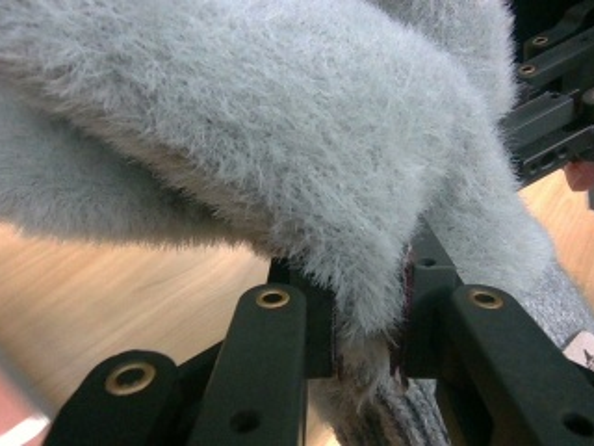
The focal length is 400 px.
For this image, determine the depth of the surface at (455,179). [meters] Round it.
Approx. 0.10 m.
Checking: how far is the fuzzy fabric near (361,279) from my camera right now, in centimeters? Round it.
Approx. 8 cm.
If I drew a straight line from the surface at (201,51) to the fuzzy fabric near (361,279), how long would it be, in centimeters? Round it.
Approx. 5 cm.
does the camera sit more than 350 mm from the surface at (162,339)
No.
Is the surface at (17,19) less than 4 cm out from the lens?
No.
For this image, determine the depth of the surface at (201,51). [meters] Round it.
Approx. 0.08 m.
